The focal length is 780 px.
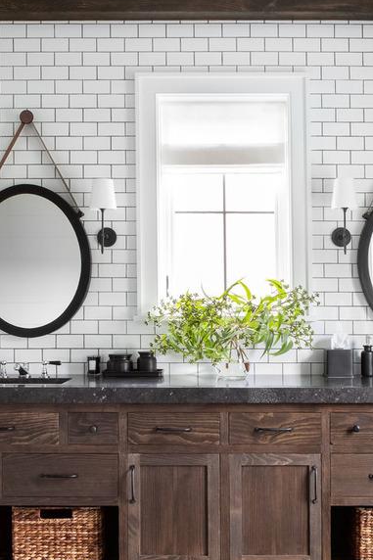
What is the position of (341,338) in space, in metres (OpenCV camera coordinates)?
(0.86, 0.32, 4.31)

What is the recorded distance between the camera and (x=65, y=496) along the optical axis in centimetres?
376

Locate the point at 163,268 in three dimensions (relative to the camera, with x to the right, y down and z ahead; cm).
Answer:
(-12, -6, 441)

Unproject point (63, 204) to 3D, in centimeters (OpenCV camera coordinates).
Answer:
(-69, -43, 442)

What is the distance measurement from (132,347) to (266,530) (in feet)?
4.21

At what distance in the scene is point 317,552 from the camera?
3634 mm

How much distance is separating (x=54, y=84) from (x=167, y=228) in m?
1.04

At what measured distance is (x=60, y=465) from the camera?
12.3ft

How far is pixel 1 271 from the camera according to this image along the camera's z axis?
4.44 m

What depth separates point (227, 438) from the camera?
367 cm

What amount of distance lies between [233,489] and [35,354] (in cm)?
142

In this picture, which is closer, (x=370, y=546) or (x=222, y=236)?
(x=370, y=546)

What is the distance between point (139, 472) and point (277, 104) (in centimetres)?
218

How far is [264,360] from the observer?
4.32m

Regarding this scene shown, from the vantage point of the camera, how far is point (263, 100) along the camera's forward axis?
4429mm

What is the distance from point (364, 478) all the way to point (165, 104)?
2320 millimetres

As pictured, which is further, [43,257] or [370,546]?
[43,257]

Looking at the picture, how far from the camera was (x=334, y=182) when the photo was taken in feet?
14.1

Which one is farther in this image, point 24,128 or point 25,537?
point 24,128

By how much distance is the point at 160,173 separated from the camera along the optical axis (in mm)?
4419

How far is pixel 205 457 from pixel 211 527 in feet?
1.07
